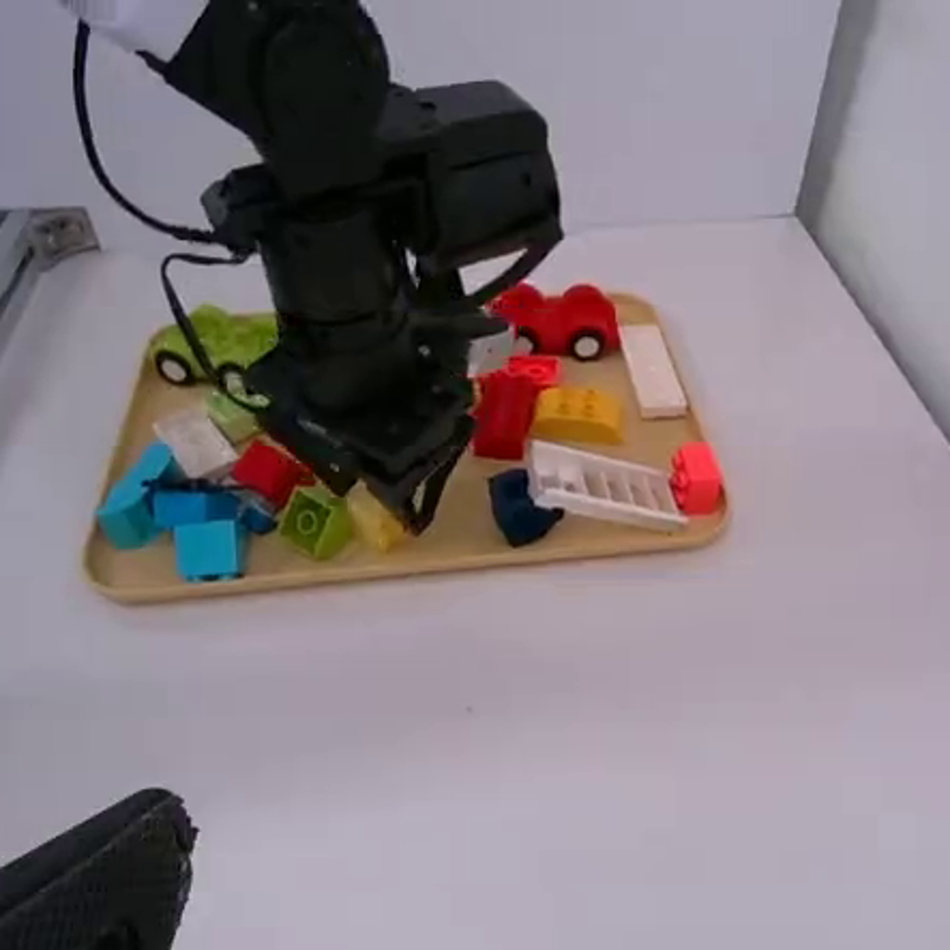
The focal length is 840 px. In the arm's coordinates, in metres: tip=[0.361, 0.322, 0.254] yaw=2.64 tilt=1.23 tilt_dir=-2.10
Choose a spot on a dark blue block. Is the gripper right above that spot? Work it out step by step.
Dark blue block: pixel (524, 524)
Going straight down, the gripper lands: below the picture
Error right in the picture ≈ -0.024 m
Error up in the picture ≈ 0.300 m
Picture right, in the arm's axes = (cos(yaw), sin(yaw)) = (cos(2.64), sin(2.64)) = (-0.877, 0.481)
Picture up, in the arm's axes = (-sin(yaw), cos(yaw)) = (-0.481, -0.877)
Move = error right · picture right + error up · picture up = -0.024 · (-0.877, 0.481) + 0.300 · (-0.481, -0.877) = (-0.123, -0.275) m
New position = tip + move = (0.361, 0.322) + (-0.123, -0.275) = (0.238, 0.047) m
Distance to move = √((-0.123)² + (-0.275)²) = 0.301 m
Lined up (within 0.02 m)? 0.301 ≥ 0.02, so no
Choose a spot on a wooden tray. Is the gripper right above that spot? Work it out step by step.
Wooden tray: pixel (466, 541)
Going straight down, the gripper lands: below the picture
Error right in the picture ≈ -0.060 m
Error up in the picture ≈ 0.306 m
Picture right, in the arm's axes = (cos(yaw), sin(yaw)) = (cos(2.64), sin(2.64)) = (-0.877, 0.481)
Picture up, in the arm's axes = (-sin(yaw), cos(yaw)) = (-0.481, -0.877)
Move = error right · picture right + error up · picture up = -0.060 · (-0.877, 0.481) + 0.306 · (-0.481, -0.877) = (-0.095, -0.297) m
New position = tip + move = (0.361, 0.322) + (-0.095, -0.297) = (0.266, 0.025) m
Distance to move = √((-0.095)² + (-0.297)²) = 0.312 m
Lined up (within 0.02 m)? 0.312 ≥ 0.02, so no
